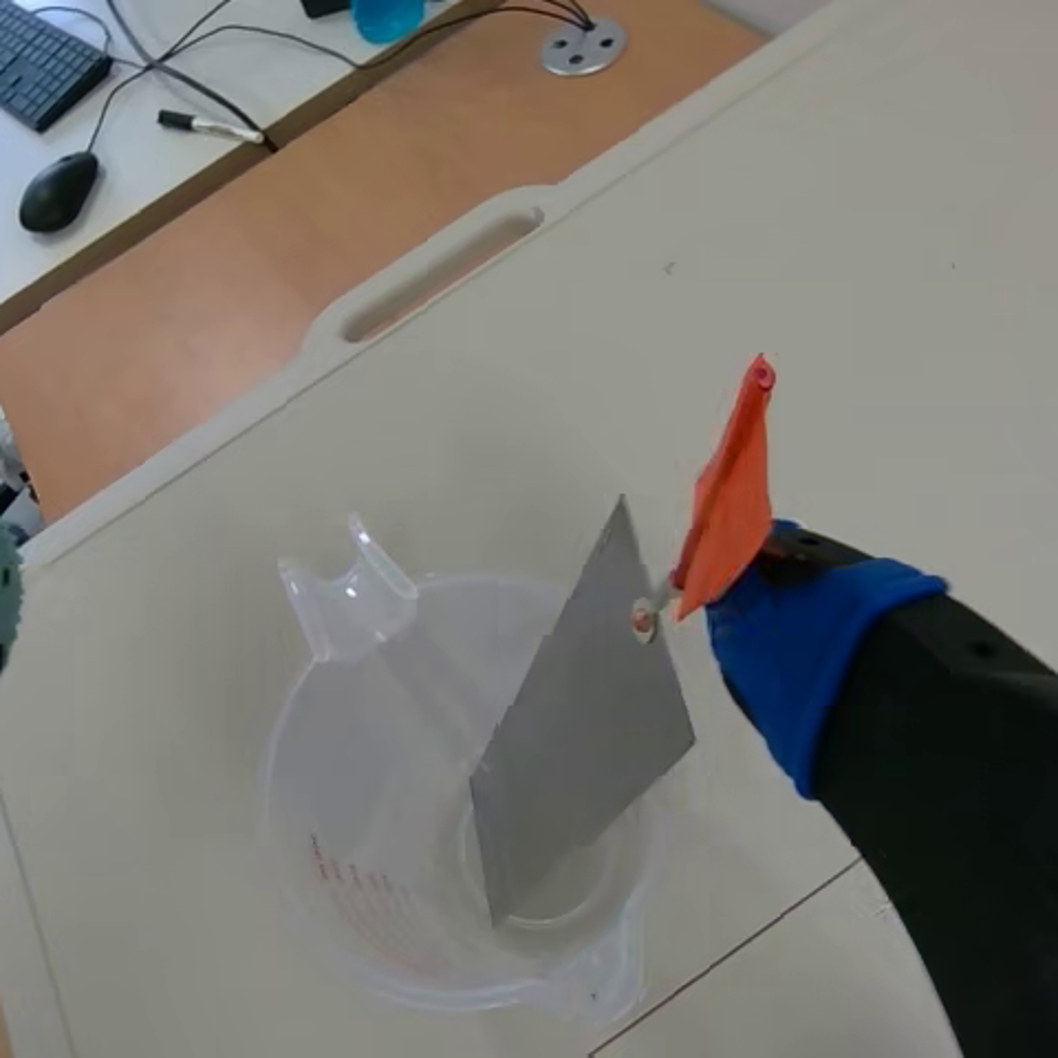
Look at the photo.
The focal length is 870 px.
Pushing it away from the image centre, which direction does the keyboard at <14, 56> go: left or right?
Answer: Left.
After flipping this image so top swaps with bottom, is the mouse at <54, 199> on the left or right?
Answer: Left.
